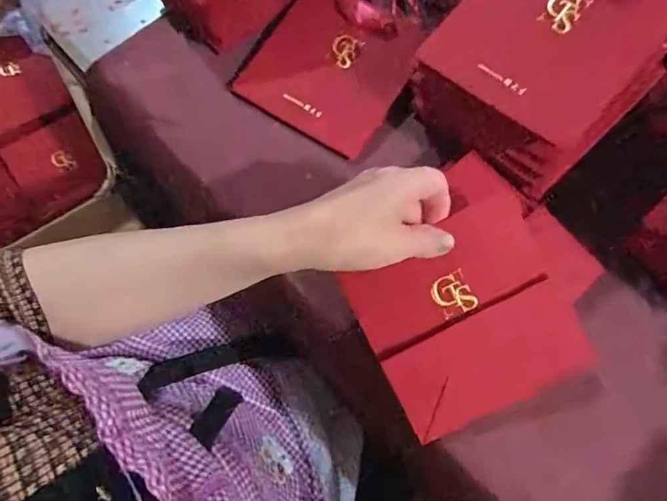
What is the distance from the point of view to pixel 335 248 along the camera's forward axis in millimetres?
317

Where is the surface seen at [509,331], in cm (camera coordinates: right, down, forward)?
(13.0, 5.9, 37.3)

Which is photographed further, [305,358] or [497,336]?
[305,358]

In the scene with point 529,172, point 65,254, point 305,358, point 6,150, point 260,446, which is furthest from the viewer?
point 6,150

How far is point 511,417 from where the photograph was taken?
376mm

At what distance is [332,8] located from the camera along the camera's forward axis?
0.49 m

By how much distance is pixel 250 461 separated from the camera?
1.488ft

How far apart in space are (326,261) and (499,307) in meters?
0.14

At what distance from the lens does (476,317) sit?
14.39 inches

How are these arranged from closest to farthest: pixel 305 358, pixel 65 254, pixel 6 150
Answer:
1. pixel 65 254
2. pixel 305 358
3. pixel 6 150

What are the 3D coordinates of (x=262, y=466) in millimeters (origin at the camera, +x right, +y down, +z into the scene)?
(-65, 197, 463)

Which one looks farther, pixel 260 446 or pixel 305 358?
pixel 305 358

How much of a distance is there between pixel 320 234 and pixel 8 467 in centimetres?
19.3

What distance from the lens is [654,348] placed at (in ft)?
1.29

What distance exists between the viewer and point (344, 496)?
52.2 centimetres

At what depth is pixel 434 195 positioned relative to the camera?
353 millimetres

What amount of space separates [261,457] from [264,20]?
41.3cm

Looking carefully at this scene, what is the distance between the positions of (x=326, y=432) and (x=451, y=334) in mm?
246

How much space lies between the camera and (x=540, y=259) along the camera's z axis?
1.271 ft

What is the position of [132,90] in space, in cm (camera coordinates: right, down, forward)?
(-19.0, -15.1, 47.8)

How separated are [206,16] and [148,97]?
94 millimetres

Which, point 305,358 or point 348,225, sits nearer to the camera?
point 348,225

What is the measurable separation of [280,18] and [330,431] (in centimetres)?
42.6
